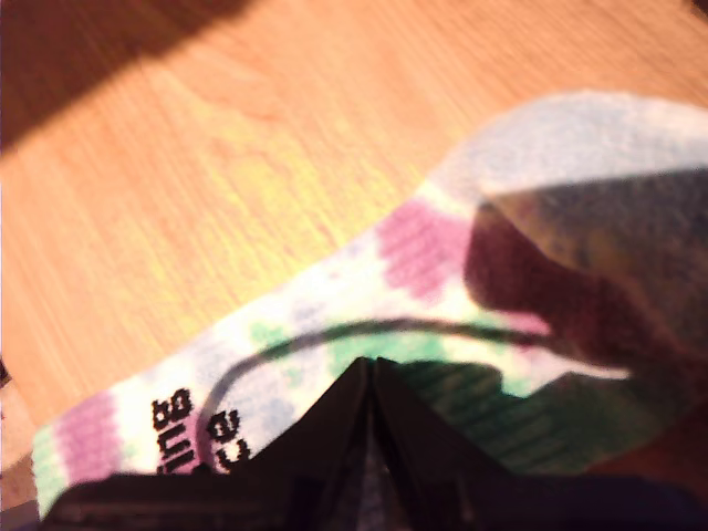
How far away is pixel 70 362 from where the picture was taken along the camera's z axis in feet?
0.525

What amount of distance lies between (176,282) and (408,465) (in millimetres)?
97

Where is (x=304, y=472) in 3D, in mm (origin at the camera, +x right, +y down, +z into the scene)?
(-9, 32, 78)

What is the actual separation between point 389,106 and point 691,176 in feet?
0.235

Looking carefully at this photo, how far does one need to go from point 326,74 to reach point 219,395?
0.305ft

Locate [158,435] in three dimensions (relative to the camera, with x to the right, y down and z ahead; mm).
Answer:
(-57, 47, 142)

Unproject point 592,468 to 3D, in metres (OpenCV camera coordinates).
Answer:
(0.051, 0.045, 0.112)

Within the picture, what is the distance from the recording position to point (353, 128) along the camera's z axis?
135mm

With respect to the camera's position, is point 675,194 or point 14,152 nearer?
point 675,194

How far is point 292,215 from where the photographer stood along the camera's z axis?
139 millimetres

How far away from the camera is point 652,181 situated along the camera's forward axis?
0.358 ft

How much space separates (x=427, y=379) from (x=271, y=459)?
0.051 meters

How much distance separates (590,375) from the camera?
0.369 feet

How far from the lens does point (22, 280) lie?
0.546 ft

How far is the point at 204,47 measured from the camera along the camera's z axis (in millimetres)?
148

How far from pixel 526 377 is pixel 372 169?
65mm

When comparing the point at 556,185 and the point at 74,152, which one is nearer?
the point at 556,185

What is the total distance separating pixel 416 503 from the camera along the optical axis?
7.8 cm

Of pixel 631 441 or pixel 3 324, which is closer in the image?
pixel 631 441

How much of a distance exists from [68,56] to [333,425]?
0.150m

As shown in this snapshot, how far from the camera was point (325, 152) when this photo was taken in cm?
13.7
